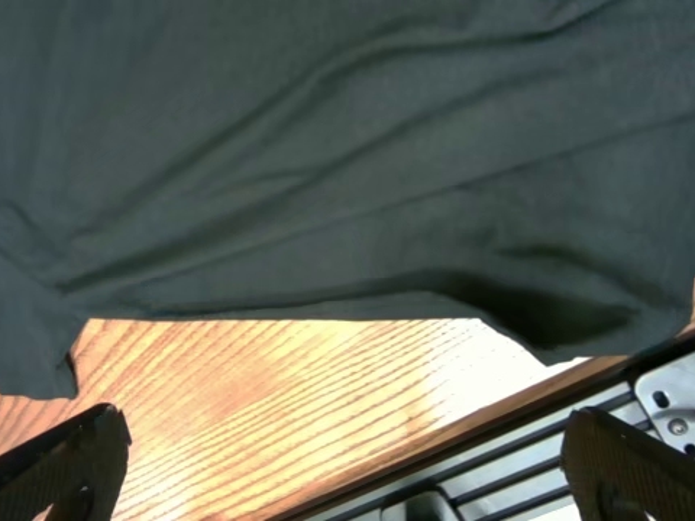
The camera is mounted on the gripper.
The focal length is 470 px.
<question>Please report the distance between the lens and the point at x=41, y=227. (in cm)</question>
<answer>Approximately 33.1 centimetres.</answer>
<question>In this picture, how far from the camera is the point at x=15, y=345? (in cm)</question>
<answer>Approximately 35.8 centimetres.</answer>
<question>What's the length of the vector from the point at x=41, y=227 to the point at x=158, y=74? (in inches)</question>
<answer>Approximately 5.6 inches.</answer>
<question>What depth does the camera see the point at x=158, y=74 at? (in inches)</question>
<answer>Approximately 11.4 inches.</answer>
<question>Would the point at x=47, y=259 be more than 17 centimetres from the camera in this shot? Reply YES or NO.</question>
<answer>YES.</answer>
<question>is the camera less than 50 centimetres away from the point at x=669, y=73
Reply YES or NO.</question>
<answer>YES.</answer>
